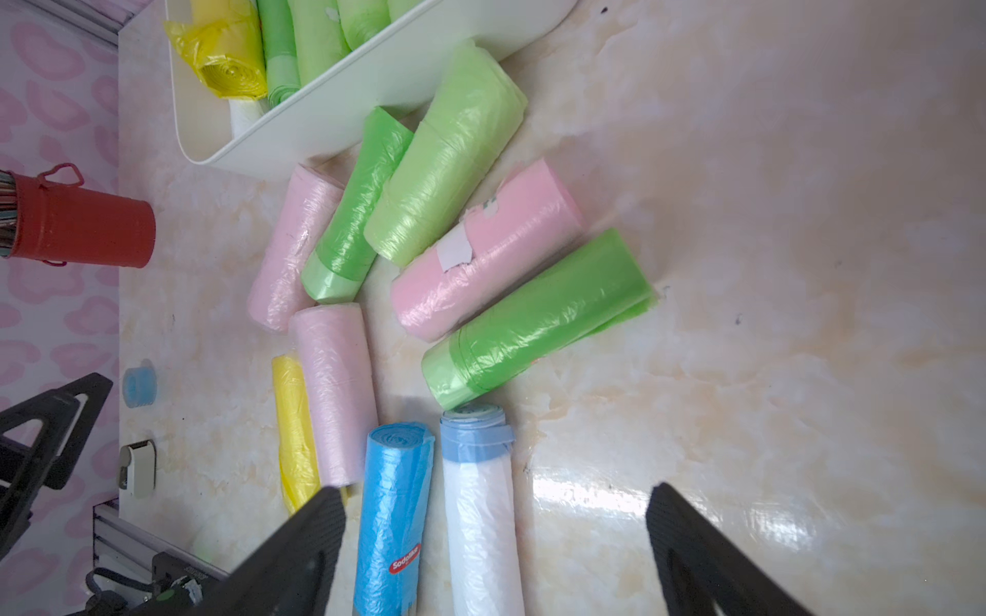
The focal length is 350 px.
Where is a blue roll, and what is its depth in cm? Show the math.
Pixel: (398, 443)
Edges: (361, 516), (423, 522)
Apparent size = √((423 − 361)² + (522 − 516)²) = 62 px
Physical size ≈ 4.6 cm
Distance from the camera = focal length × physical size ÷ apparent size = 350 × 4.6 ÷ 62 = 26.0 cm
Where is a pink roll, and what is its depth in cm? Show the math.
Pixel: (511, 234)
Edges: (401, 323), (566, 189)
Apparent size = √((566 − 401)² + (323 − 189)²) = 213 px
Physical size ≈ 13.1 cm
Distance from the camera = focal length × physical size ÷ apparent size = 350 × 13.1 ÷ 213 = 21.5 cm
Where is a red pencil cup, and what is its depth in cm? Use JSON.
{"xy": [77, 225], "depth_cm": 42.2}
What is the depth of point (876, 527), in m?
0.166
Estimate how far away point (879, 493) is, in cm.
16.5
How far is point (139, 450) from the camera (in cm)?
46.3
